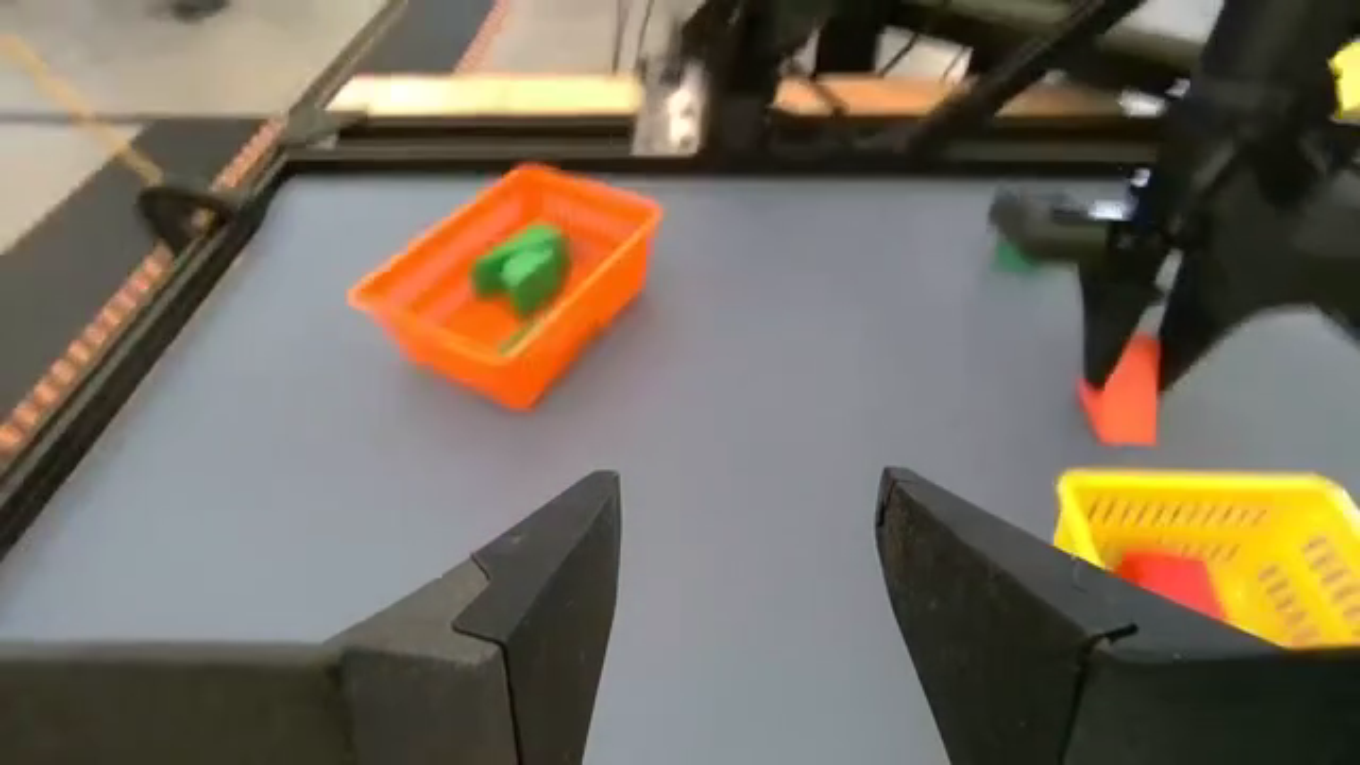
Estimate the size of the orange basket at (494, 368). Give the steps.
Actual size ≈ 15.4 cm
Edges: (425, 365), (597, 182)
Apparent size = √((597 − 425)² + (365 − 182)²) = 251 px
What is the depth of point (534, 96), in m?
0.63
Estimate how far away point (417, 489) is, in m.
0.36
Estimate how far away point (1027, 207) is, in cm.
30.9
